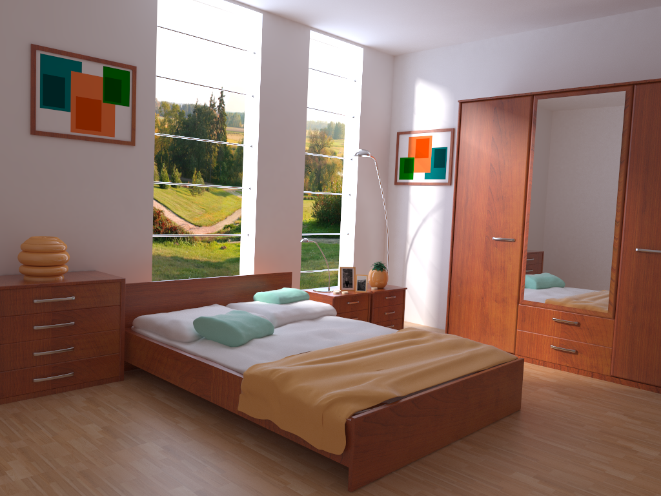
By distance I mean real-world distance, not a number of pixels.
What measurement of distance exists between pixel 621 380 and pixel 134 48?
12.8 feet

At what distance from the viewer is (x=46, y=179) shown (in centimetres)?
342

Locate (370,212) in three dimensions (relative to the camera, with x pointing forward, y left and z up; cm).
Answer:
(558, -39, 34)

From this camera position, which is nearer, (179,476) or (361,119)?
(179,476)

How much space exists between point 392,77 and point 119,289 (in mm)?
3501

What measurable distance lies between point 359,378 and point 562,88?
3140 mm

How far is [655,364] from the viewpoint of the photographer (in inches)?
144

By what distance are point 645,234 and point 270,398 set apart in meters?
2.68

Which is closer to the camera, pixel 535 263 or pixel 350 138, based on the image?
pixel 535 263

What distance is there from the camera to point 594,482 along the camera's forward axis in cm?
239

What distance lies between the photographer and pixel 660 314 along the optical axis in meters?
3.64

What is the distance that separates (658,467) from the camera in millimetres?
2569

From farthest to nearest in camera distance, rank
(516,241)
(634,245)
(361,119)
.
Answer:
(361,119) > (516,241) > (634,245)

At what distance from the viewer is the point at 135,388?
3.31 m

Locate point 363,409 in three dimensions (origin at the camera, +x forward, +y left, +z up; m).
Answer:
(2.34, -0.14, -0.66)

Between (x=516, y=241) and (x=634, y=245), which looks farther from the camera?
(x=516, y=241)

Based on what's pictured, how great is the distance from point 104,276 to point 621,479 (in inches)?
115

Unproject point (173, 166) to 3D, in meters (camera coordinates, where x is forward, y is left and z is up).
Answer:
(6.29, 1.73, 0.89)

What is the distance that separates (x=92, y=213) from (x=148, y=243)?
0.44 metres

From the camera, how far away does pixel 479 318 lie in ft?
14.9

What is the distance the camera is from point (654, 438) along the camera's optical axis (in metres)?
2.91

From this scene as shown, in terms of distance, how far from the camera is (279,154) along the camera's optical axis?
470 centimetres

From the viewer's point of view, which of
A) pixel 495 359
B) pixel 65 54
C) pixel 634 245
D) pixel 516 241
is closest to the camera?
pixel 495 359
